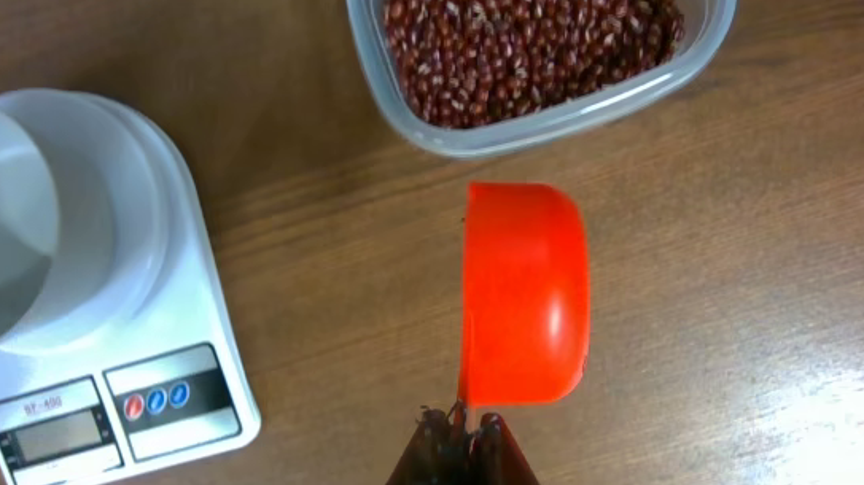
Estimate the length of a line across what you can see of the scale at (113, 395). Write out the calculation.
Actual size ≈ 22.0 cm
Opposite edges: (32, 90), (135, 474)
Size in the image = √((135 - 32)² + (474 - 90)²) = 398 px
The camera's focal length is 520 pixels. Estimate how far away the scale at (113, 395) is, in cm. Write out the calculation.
Distance from the camera = focal length × actual size / size in the image = 520 × 22.0 / 398 = 28.7 cm
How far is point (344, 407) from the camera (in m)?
0.30
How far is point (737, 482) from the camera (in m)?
0.28
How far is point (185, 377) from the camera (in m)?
0.28
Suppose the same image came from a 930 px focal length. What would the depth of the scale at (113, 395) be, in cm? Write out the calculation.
Distance from the camera = focal length × actual size / size in the image = 930 × 22.0 / 398 = 51.4 cm
